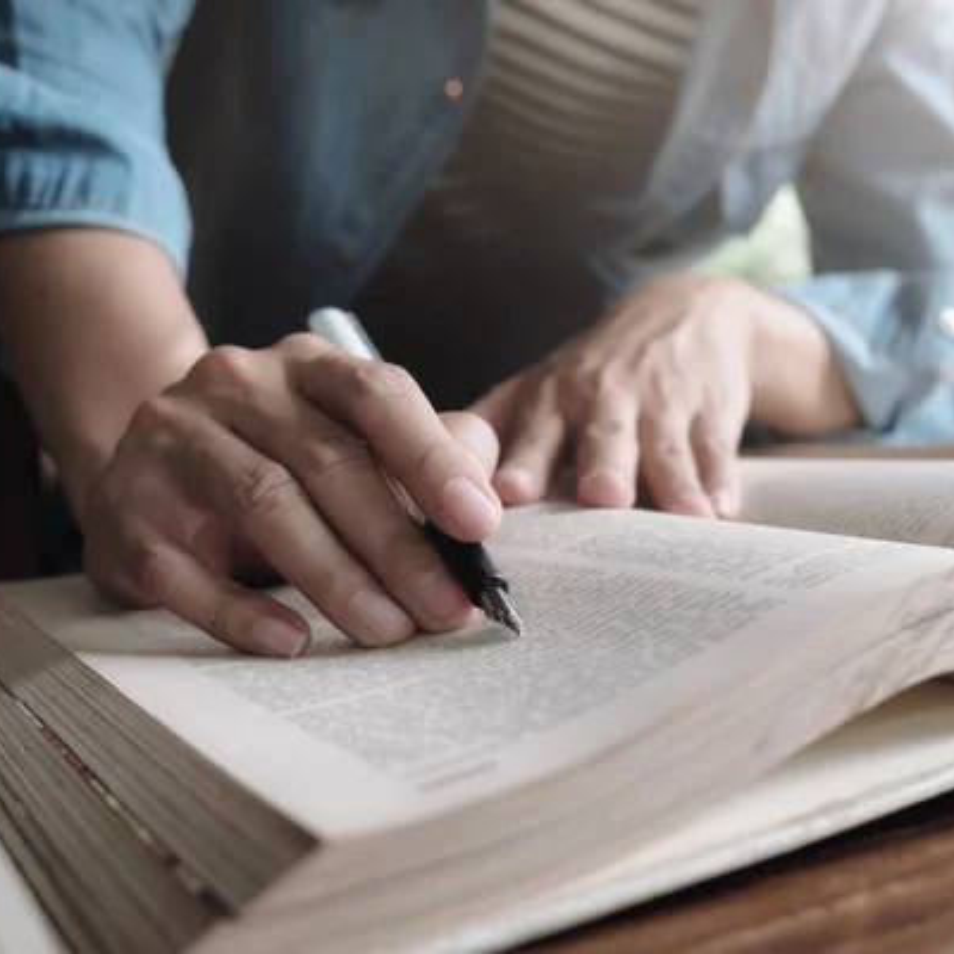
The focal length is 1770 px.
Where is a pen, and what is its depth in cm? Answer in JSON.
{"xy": [444, 544], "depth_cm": 45.8}
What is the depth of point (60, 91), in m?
0.631
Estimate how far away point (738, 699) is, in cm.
37.2
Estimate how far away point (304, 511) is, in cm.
47.0
